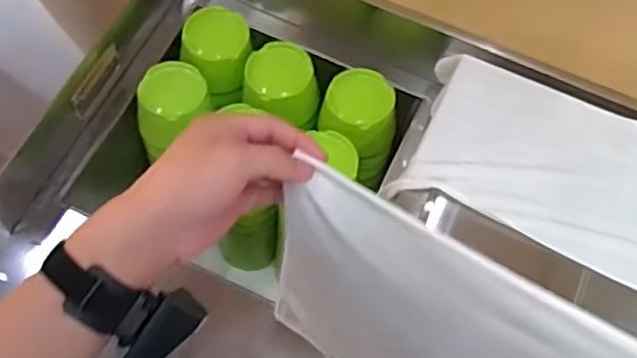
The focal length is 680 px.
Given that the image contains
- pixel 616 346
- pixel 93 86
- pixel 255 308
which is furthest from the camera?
pixel 93 86

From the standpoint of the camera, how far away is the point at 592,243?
0.77 m

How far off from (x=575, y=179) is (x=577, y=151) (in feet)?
0.13

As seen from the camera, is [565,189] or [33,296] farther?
[565,189]

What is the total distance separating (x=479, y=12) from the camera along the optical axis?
89.6 cm

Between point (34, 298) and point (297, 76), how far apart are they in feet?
1.90

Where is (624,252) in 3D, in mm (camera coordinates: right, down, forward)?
(334, 81, 759)

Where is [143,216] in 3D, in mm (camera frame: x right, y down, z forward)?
(-110, 24, 426)

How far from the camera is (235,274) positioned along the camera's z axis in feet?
3.86

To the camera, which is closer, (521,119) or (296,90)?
(521,119)

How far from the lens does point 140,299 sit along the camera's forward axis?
1.452ft

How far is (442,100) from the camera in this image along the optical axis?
843mm

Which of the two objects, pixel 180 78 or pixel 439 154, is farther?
pixel 180 78

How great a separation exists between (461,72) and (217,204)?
50.7cm

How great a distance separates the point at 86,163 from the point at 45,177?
0.200ft

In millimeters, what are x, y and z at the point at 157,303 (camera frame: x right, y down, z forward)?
(-108, 84, 449)

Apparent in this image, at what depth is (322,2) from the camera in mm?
1044

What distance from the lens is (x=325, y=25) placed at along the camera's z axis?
1058 millimetres

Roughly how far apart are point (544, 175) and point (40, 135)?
23.57 inches

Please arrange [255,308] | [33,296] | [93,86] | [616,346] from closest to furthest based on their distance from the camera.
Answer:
[33,296]
[616,346]
[255,308]
[93,86]

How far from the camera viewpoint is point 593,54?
0.87 metres

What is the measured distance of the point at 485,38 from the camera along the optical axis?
91.1cm

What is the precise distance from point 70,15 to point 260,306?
0.52 m
